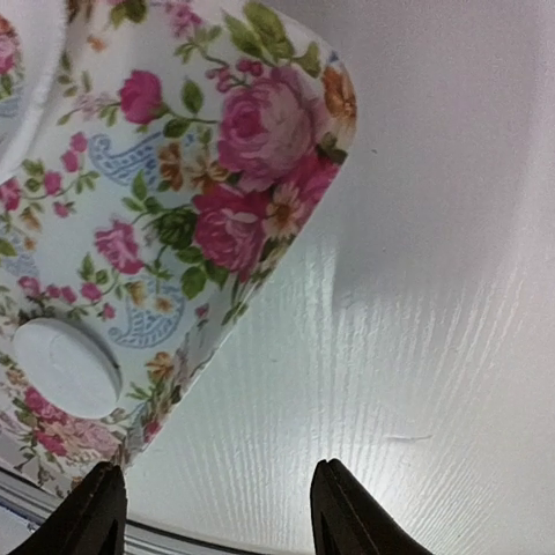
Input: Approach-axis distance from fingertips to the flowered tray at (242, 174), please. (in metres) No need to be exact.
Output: 0.05 metres
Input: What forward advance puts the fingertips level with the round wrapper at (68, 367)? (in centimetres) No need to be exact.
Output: 6 centimetres
